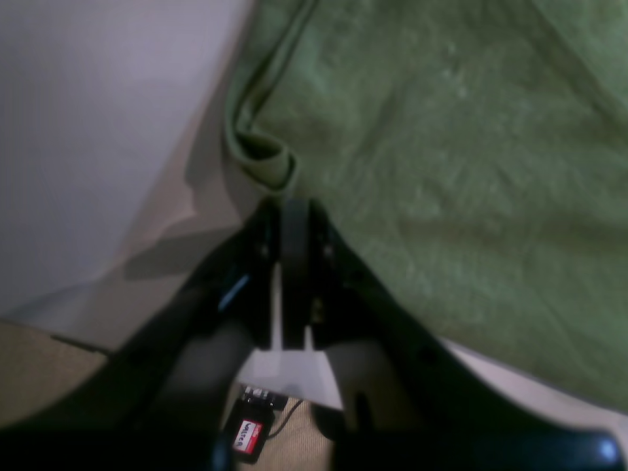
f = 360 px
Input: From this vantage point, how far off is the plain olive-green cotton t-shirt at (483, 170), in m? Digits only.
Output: 0.160
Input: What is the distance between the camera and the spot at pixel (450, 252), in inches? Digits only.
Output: 6.2
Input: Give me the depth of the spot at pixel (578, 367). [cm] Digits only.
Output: 18.3
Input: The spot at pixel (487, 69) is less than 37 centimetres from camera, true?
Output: Yes.
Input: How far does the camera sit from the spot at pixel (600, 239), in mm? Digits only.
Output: 184
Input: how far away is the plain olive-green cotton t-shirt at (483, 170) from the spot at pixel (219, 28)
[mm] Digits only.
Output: 120
